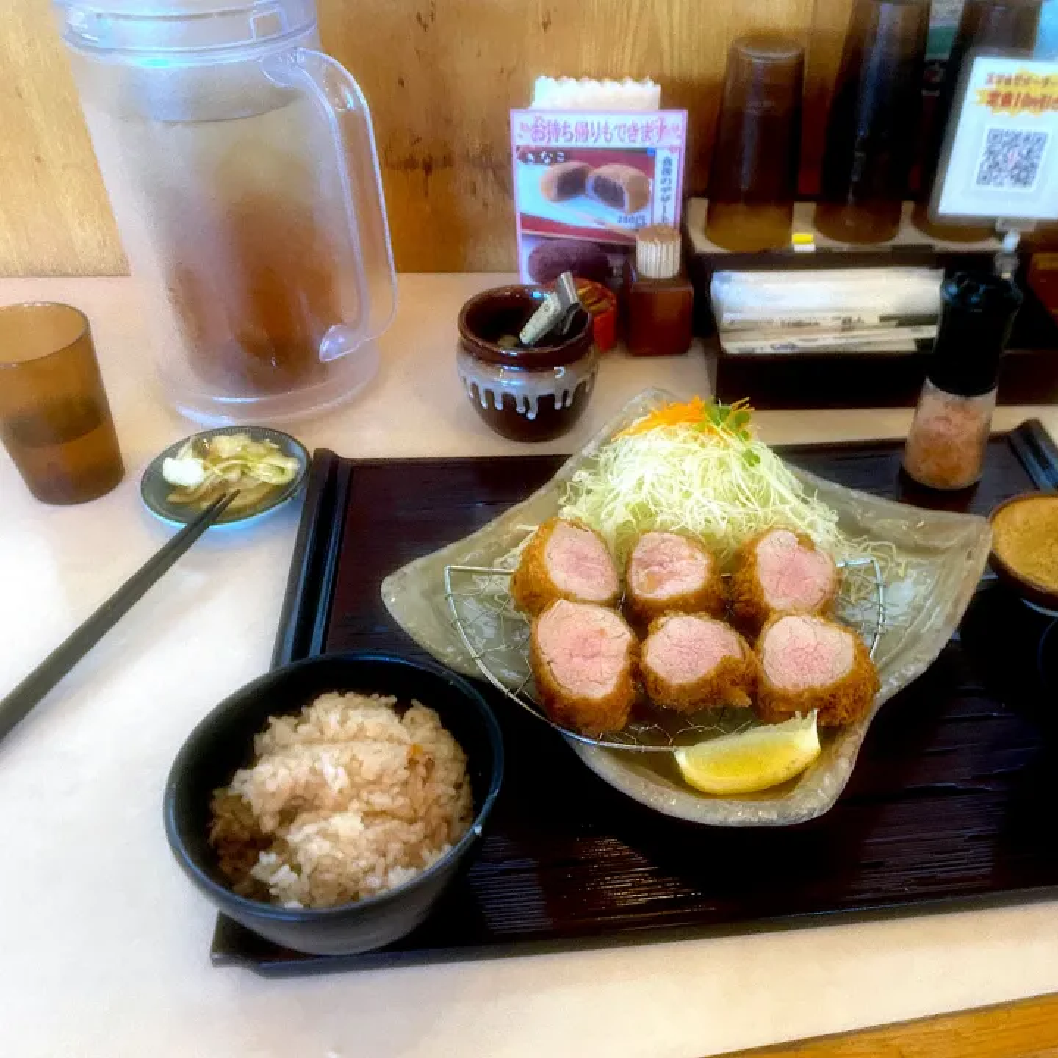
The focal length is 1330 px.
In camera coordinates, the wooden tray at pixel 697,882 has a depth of 20.3 inches.
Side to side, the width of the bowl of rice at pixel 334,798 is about 5.0 inches.
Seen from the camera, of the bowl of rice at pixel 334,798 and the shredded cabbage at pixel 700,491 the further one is the shredded cabbage.
